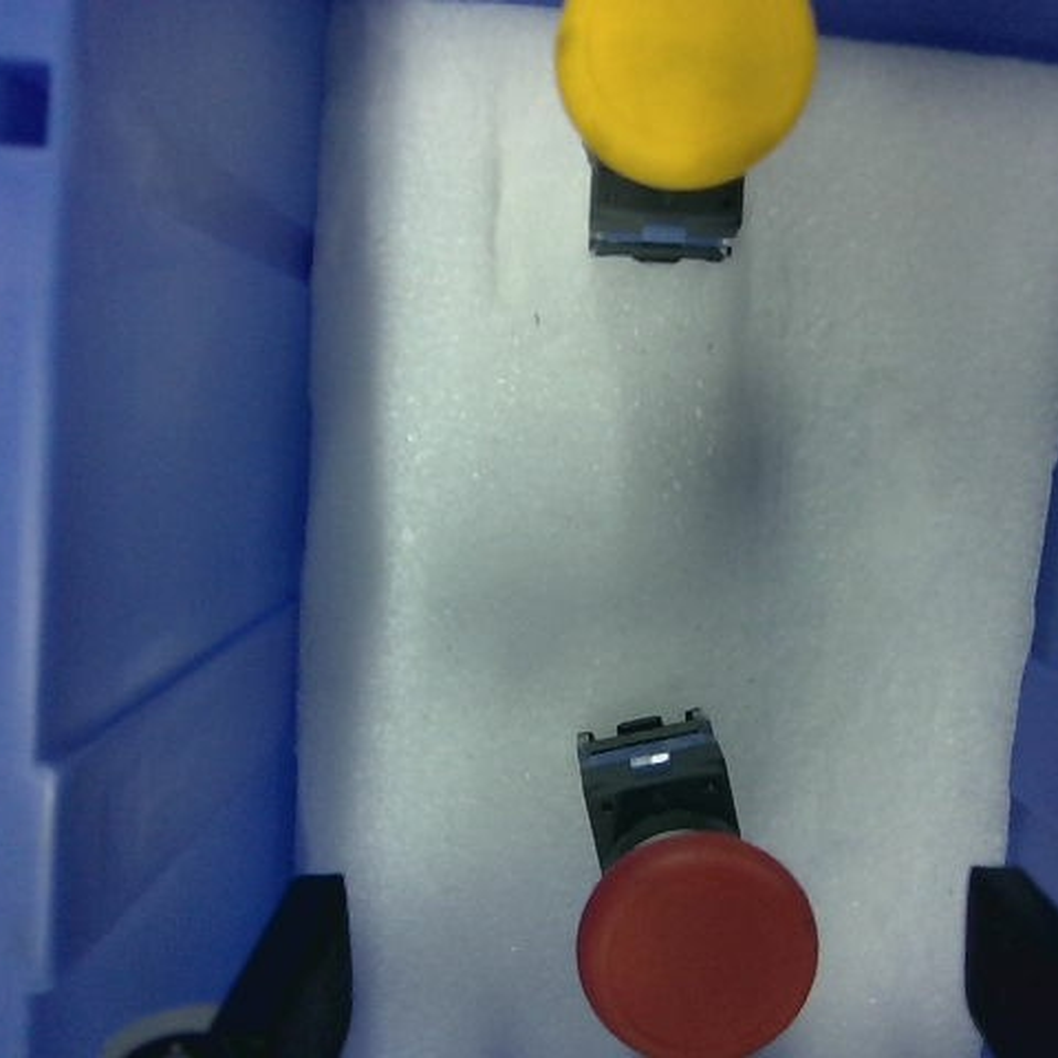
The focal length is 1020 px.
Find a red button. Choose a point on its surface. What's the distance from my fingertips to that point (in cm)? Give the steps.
Where the fingertips would meet: at (649, 899), depth ≈ 16.0 cm
Red button: at (699, 937), depth ≈ 16.0 cm
Forward = object depth − fingertip depth = 16.0 − 16.0 = 0.0 cm
Right of the fingertips ≈ 0.8 cm
Down from the fingertips ≈ 0.6 cm
Total distance = √(forward² + right² + down²) = √(0.0² + 0.8² + 0.6²) = 1.0 cm
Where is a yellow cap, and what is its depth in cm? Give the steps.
Location: (684, 89)
Edge pixels: (563, 94), (807, 94)
Apparent size = 807 − 563 = 244 px
Physical size ≈ 3.5 cm
Depth = focal length × physical size / apparent size = 1020 × 3.5 / 244 = 14.6 cm
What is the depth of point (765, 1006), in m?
0.161
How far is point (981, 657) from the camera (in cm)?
23.3
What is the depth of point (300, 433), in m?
0.223
